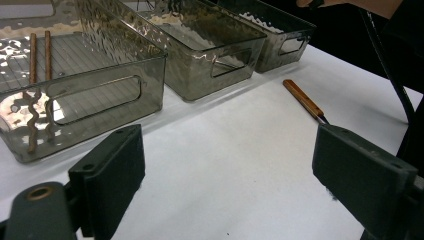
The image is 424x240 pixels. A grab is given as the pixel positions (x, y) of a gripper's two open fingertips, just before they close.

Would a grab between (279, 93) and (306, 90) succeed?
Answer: Yes

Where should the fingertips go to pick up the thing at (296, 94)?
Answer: [[288, 102], [315, 101]]

